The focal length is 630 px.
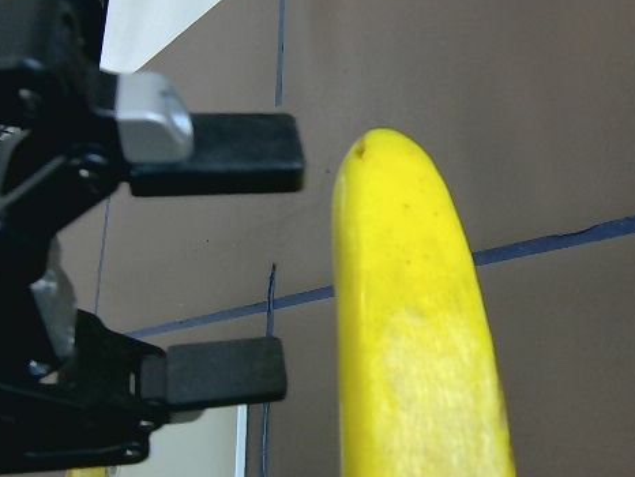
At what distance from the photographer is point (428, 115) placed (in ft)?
1.587

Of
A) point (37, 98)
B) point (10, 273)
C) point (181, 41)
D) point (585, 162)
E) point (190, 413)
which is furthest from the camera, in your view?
point (181, 41)

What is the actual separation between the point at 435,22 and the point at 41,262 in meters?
0.405

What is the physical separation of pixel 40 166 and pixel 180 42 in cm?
75.0

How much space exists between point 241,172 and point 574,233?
0.272 m

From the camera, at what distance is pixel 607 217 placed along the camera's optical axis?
35.7 cm

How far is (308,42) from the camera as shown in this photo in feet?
2.066

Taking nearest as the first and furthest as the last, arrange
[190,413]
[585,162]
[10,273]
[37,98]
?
[37,98], [10,273], [190,413], [585,162]

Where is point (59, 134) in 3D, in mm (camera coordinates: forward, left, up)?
(148, 59, 24)

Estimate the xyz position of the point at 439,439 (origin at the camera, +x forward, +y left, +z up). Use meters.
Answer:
(0.115, -0.023, -0.037)

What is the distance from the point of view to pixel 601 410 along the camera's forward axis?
0.336 metres

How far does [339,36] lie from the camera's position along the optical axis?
1.942 feet

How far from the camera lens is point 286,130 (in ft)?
0.546

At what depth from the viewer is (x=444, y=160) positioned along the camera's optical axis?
0.461 m

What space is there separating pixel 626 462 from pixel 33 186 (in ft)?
1.020

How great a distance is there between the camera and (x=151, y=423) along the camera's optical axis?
0.789 ft

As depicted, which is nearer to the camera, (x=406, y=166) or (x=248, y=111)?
(x=406, y=166)

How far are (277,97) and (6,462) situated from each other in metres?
0.483

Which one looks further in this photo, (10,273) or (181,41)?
(181,41)

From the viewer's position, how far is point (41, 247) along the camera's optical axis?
0.173 meters

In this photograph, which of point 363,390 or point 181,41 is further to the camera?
point 181,41

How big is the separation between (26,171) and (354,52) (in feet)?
1.457

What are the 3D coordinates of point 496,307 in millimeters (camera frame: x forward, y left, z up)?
(401, -116, -45)
